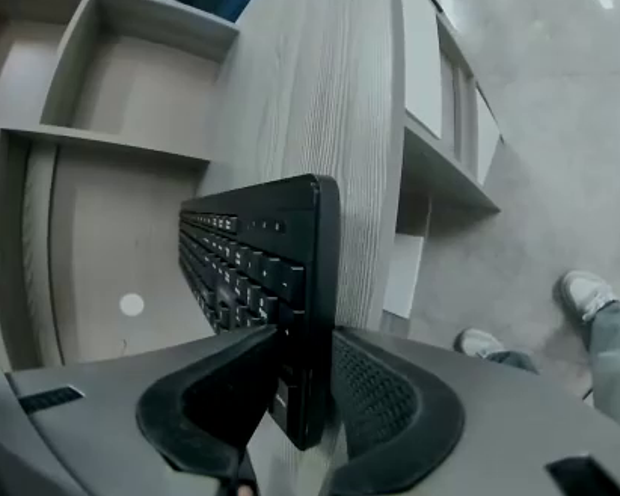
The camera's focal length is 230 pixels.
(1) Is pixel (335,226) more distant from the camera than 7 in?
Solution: No.
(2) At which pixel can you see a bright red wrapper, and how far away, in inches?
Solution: Not in this picture.
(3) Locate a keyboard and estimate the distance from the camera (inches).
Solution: (260,266), 4.8 in
